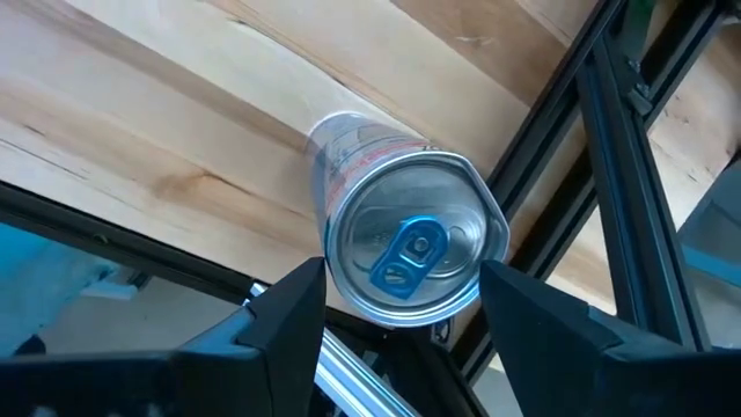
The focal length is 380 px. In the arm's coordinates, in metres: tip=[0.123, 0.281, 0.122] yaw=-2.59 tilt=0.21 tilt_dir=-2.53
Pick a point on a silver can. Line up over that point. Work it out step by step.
Silver can: pixel (410, 219)
Going straight down, the gripper lands at: (414, 273)
Gap right in the picture ≈ -0.002 m
Gap up in the picture ≈ 0.018 m
Picture right, in the arm's axes = (cos(yaw), sin(yaw)) = (cos(-2.59), sin(-2.59)) = (-0.852, -0.524)
Picture up, in the arm's axes = (-sin(yaw), cos(yaw)) = (0.524, -0.852)
Move = gap right * picture right + gap up * picture up = -0.002 * (-0.852, -0.524) + 0.018 * (0.524, -0.852) = (0.011, -0.014) m
Target = tip + move = (0.123, 0.281) + (0.011, -0.014) = (0.134, 0.267) m
Length of the move = sqrt(0.011^2 + (-0.014)^2) = 0.018 m
Lined up before moving (within 0.02 m)? 0.018 < 0.02, so yes
